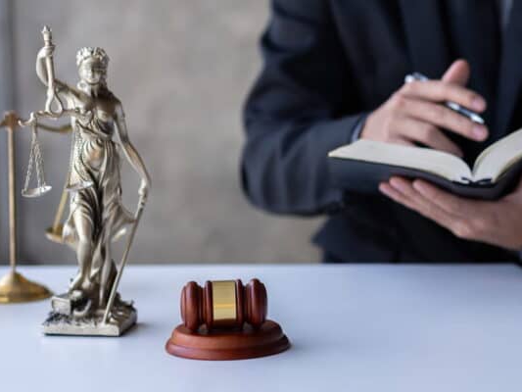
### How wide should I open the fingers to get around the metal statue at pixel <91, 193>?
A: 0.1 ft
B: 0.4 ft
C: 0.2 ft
B: 0.4 ft

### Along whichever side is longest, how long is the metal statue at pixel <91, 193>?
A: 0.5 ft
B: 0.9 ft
B: 0.9 ft

